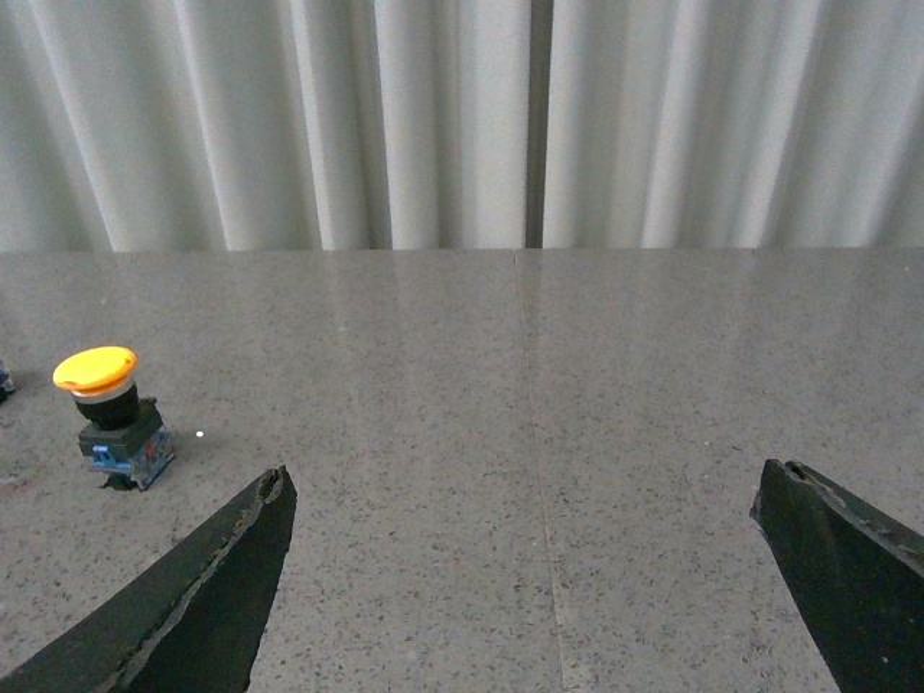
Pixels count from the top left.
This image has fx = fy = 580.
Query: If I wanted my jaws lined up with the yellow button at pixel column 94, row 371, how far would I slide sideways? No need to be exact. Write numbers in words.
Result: left: eight inches
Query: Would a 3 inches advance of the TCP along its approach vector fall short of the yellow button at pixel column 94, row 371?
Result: yes
